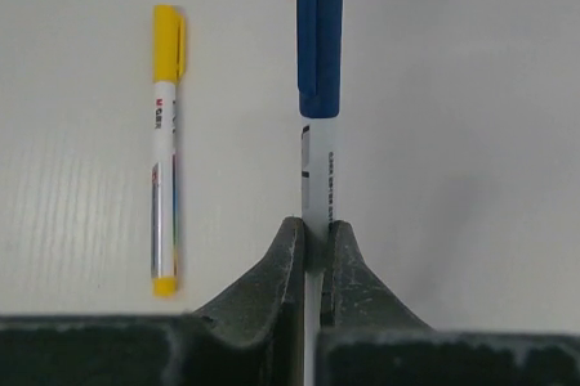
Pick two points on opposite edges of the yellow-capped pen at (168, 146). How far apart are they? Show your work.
True span ≈ 14.0 cm
Edges: (167, 295), (169, 5)
Span in pixels = √((169 - 167)² + (295 - 5)²) = 290 px
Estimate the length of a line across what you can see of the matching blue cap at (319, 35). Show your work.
True span ≈ 1.1 cm
Edges: (297, 35), (340, 35)
Span in pixels = 340 - 297 = 43 px
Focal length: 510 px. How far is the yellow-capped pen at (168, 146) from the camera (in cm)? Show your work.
Distance = focal length × true span / span in pixels = 510 × 14.0 / 290 = 24.6 cm
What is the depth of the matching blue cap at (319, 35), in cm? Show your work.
Distance = focal length × true span / span in pixels = 510 × 1.1 / 43 = 13.0 cm
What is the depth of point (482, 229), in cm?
24.0
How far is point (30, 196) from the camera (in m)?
0.228
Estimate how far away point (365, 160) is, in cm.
24.5
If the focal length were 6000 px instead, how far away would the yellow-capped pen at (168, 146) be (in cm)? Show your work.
Distance = focal length × true span / span in pixels = 6000 × 14.0 / 290 = 289.7 cm
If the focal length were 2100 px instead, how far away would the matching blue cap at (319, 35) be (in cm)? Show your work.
Distance = focal length × true span / span in pixels = 2100 × 1.1 / 43 = 53.7 cm
